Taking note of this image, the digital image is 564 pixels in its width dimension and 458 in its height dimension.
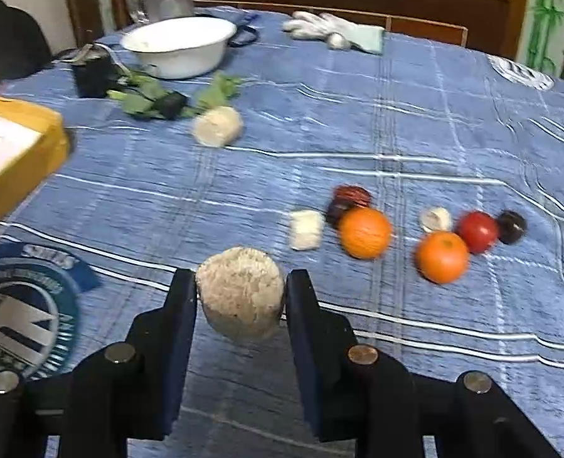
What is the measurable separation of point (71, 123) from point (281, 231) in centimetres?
28.1

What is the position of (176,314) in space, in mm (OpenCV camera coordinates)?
(-25, 21, 90)

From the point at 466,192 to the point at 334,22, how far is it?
416mm

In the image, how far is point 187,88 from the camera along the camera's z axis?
1.432 ft

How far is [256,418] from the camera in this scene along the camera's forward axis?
18.0 cm

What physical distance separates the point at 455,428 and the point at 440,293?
0.19m

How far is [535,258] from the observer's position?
0.832 feet

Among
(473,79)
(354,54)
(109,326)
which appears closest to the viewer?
(109,326)

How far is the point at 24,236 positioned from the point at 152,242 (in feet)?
0.36

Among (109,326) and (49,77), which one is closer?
(109,326)

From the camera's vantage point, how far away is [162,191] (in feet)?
1.00

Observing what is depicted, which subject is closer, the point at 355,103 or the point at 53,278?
the point at 53,278

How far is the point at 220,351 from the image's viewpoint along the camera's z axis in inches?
8.18

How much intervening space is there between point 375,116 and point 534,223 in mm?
206

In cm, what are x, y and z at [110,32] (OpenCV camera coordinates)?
(-68.1, -78.6, 130.1)

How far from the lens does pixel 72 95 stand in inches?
17.02

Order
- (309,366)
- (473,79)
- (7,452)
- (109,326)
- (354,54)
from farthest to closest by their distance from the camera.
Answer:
1. (354,54)
2. (473,79)
3. (109,326)
4. (309,366)
5. (7,452)

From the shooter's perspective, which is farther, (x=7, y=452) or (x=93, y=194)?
(x=93, y=194)

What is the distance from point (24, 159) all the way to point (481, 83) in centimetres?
55.7

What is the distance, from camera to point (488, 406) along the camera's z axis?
6.1 cm

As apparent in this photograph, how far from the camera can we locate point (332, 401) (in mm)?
69

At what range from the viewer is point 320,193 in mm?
299

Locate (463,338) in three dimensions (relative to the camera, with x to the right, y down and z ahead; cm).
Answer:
(11.2, 6.9, 21.3)
